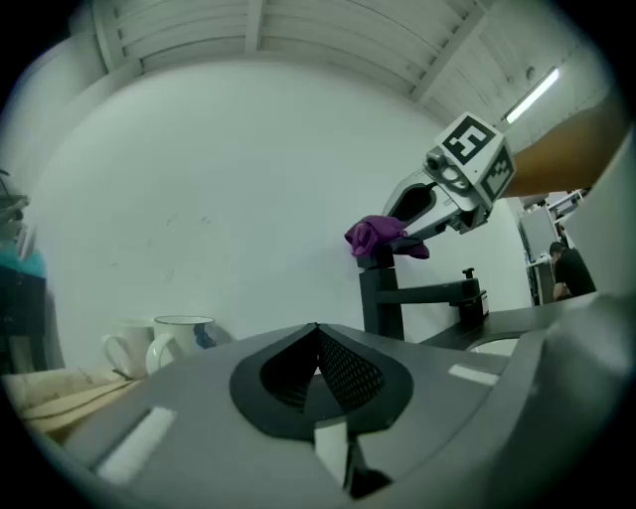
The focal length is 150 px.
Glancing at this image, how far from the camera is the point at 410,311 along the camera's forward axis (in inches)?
10.83

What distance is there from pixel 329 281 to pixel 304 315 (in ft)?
0.225

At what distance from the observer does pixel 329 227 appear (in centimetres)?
27.7

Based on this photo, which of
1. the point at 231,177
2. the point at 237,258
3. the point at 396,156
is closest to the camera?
the point at 237,258

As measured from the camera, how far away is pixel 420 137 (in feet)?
1.841

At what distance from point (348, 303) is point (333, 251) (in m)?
0.096

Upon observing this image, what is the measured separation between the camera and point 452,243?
0.375 m

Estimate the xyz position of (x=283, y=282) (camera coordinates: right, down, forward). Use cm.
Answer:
(-5.5, 4.8, 23.0)

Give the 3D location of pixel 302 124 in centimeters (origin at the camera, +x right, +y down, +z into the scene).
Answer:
(-4.6, -37.0, 35.6)

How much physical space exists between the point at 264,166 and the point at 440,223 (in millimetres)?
325

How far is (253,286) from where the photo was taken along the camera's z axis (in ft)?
0.709

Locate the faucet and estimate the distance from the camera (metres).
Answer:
(383, 299), 0.176 metres

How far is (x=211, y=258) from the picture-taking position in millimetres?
208

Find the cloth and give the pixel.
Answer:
(378, 236)

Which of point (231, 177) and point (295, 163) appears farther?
point (295, 163)

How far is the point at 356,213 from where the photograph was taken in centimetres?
30.2

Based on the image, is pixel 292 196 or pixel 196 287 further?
pixel 292 196

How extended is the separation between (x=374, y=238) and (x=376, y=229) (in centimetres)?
1.2

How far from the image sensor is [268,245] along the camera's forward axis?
0.239 m
